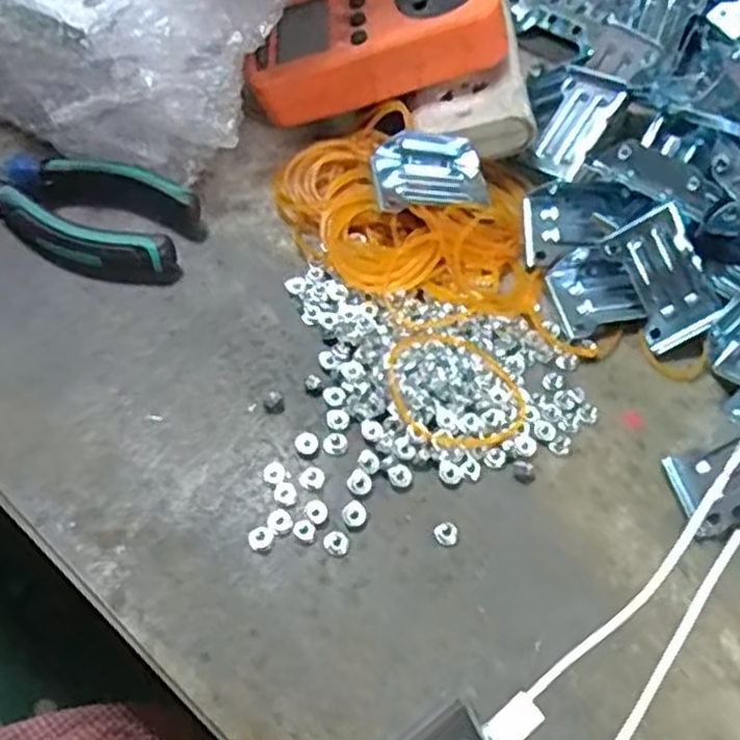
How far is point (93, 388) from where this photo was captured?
32.8cm

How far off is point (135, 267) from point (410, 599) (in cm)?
18.9

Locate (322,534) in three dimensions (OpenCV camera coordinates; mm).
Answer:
(-18, 63, 297)

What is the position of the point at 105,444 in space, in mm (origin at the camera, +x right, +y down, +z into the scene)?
(-107, 30, 313)

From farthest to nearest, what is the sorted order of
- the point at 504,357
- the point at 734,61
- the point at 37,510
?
the point at 734,61, the point at 504,357, the point at 37,510

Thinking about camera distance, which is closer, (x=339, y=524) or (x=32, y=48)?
(x=339, y=524)

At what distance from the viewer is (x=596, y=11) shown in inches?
17.54

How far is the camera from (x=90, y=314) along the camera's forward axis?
1.130 ft

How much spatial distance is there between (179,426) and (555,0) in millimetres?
329

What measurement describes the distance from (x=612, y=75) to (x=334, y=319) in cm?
20.1

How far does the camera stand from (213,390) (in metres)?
0.330

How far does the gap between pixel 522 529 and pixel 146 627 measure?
0.146 m

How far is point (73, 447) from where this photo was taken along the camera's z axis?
310mm

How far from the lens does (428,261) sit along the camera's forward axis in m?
0.352

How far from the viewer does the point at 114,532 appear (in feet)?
0.967

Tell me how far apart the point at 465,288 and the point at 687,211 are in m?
0.109

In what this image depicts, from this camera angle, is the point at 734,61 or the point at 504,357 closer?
the point at 504,357

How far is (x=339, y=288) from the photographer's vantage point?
1.153 ft

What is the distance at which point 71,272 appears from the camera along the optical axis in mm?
351

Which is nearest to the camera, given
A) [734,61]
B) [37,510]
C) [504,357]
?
[37,510]

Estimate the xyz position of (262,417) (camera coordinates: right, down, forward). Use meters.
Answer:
(-0.045, 0.020, 0.323)

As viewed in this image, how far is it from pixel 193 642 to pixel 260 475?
0.067m
